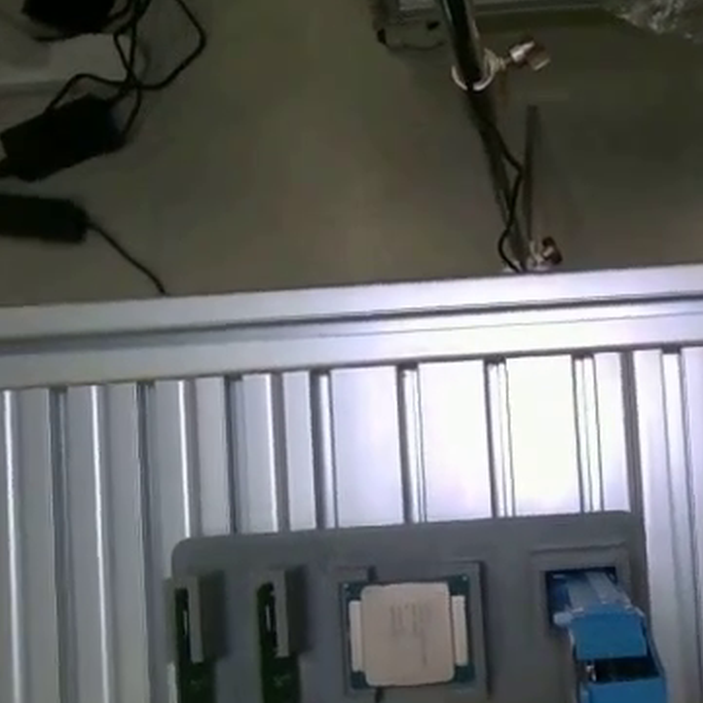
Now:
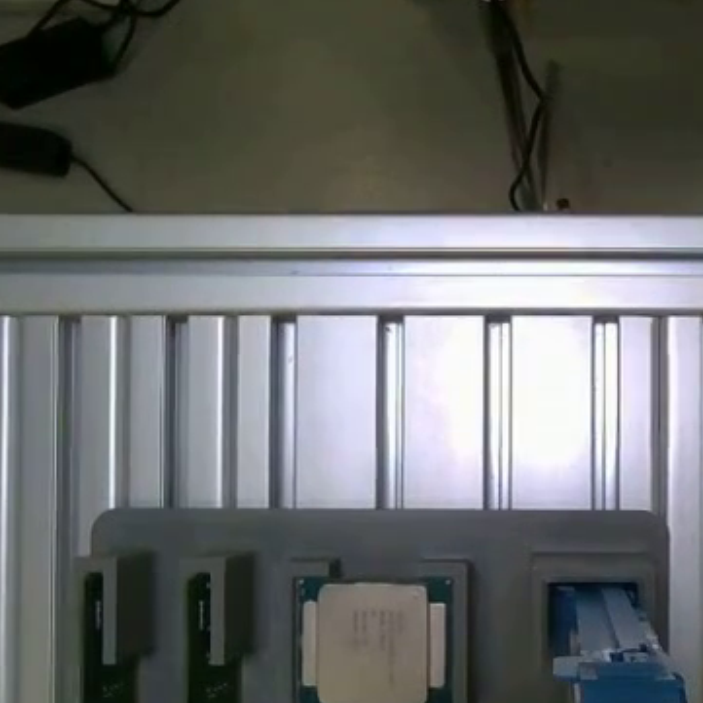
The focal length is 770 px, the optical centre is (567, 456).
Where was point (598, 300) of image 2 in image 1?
[578, 341]
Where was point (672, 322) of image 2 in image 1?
[637, 355]
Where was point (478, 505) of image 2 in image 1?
[487, 514]
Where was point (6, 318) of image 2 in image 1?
[94, 387]
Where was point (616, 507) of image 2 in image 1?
[601, 508]
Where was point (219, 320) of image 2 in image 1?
[266, 377]
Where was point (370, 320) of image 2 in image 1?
[390, 369]
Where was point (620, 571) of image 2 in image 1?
[602, 558]
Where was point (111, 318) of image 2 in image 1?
[179, 381]
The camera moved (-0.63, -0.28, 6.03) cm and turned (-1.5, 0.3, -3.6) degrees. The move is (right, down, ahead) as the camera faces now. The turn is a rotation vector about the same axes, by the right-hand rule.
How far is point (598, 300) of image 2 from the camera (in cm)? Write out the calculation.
In image 1: (578, 341)
Lens distortion: small
Without the rotation = (578, 341) rotated by (1.5, -0.3, 3.6) degrees = (582, 321)
Parallax in y = 321 - 300 = 21 px
Pixels from centre = 321 - 456 = -135 px
Depth = (focal length * move down - pixels from centre * move ahead) / parallax = (770 * (-0.28) - (-135) * 6.03) / 21 = (-215.6 - (-814.05)) / 21 = 598.45 / 21 = 28.5 cm
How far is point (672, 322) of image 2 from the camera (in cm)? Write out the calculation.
In image 1: (637, 355)
Lens distortion: small
Without the rotation = (637, 355) rotated by (1.5, -0.3, 3.6) degrees = (640, 339)
Parallax in x = 640 - 672 = -32 px
Pixels from centre = 640 - 567 = 73 px
Depth = (focal length * move right - pixels from centre * move ahead) / parallax = (770 * (-0.63) - 73 * 6.03) / (-32) = (-485.1 - 440.19) / (-32) = -925.29 / (-32) = 28.9 cm
